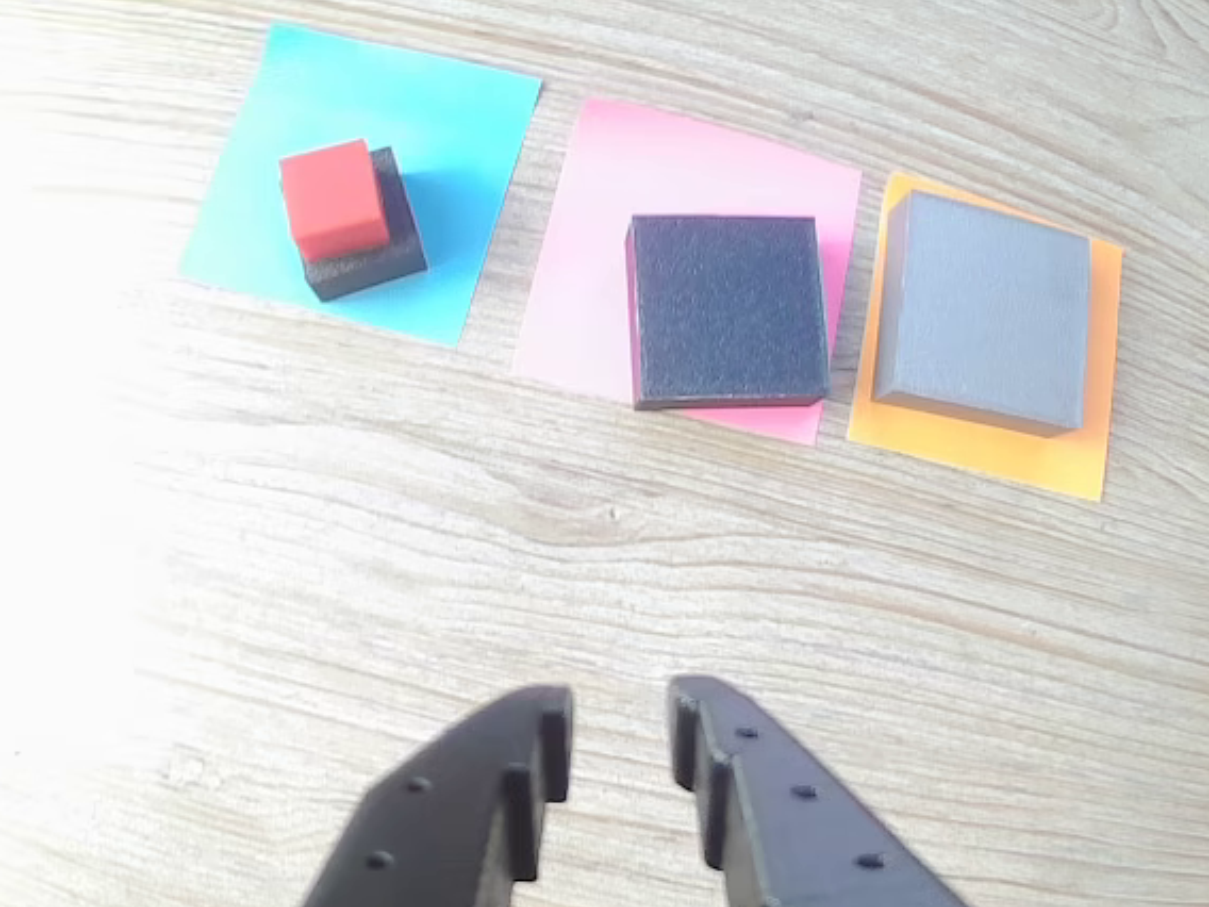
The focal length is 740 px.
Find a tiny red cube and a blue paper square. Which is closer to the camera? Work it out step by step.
Tiny red cube: at (333, 201), depth ≈ 29.5 cm
Blue paper square: at (452, 116), depth ≈ 33.5 cm
Depths: 29.5 < 33.5
Closer: tiny red cube
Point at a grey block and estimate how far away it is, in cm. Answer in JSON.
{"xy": [986, 314], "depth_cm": 31.8}
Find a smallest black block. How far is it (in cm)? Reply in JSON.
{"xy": [343, 275], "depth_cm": 30.4}
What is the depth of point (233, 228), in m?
0.319
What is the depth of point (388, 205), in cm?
30.8
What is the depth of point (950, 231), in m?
0.324
